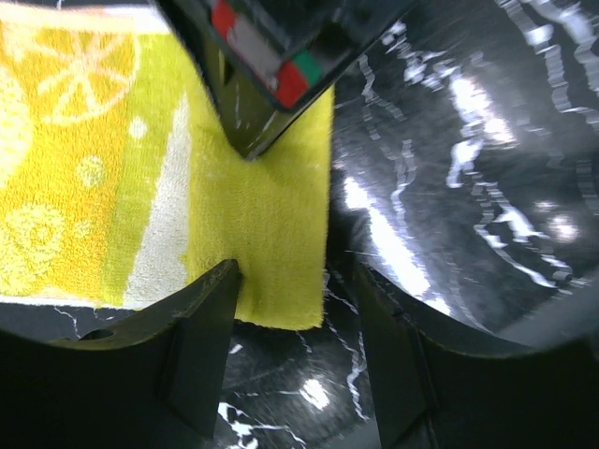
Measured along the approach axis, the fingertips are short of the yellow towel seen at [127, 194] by 2.5 centimeters.
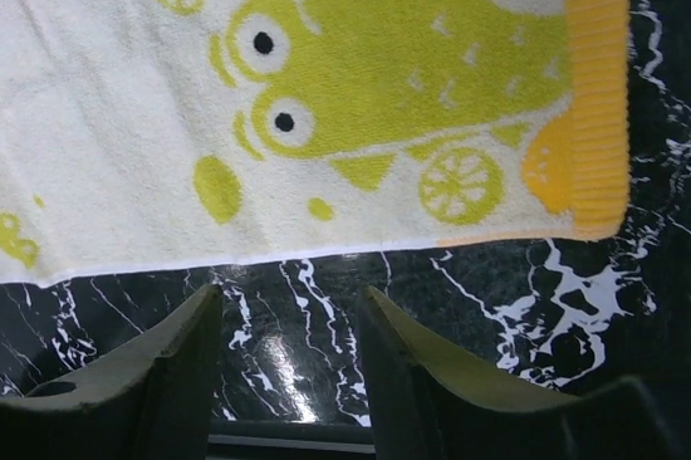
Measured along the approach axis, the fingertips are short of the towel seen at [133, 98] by 13.0 centimeters.
